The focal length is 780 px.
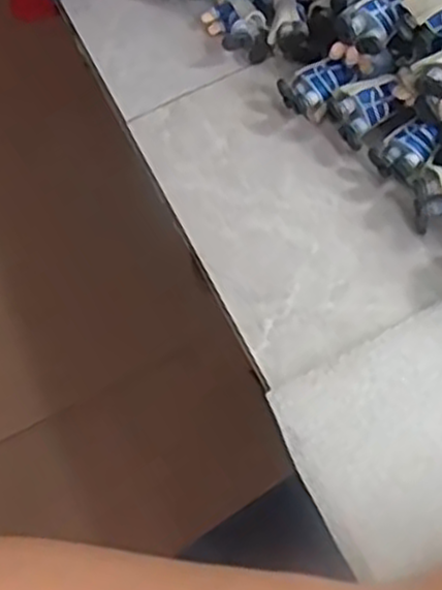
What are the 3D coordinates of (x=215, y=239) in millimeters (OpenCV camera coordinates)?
(-3, -28, 384)

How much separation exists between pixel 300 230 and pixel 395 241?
46 mm

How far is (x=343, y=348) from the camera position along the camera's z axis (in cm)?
35.1

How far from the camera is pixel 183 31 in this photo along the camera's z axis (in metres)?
0.45

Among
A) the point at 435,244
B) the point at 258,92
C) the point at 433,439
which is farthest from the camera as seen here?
the point at 258,92

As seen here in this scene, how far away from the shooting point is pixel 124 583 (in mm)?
304

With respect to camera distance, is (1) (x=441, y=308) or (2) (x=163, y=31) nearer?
(1) (x=441, y=308)

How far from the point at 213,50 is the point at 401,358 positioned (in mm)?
214

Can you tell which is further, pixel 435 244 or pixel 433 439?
pixel 435 244

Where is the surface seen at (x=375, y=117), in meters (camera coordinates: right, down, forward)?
(0.078, -0.090, 0.382)

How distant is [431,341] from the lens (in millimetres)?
346

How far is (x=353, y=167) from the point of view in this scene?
0.39 metres

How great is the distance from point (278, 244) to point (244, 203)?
0.100ft

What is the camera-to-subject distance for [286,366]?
1.147ft

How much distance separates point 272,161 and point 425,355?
0.423 ft

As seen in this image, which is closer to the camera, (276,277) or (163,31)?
(276,277)

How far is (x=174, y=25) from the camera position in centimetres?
45.4

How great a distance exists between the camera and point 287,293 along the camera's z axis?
367mm

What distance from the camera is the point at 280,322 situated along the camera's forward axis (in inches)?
14.24

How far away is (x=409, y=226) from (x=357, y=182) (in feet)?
0.12

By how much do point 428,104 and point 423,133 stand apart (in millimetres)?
19

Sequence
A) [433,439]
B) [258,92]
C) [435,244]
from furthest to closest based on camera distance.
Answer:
[258,92] → [435,244] → [433,439]

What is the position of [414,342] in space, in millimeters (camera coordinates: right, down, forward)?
(85, 20, 347)
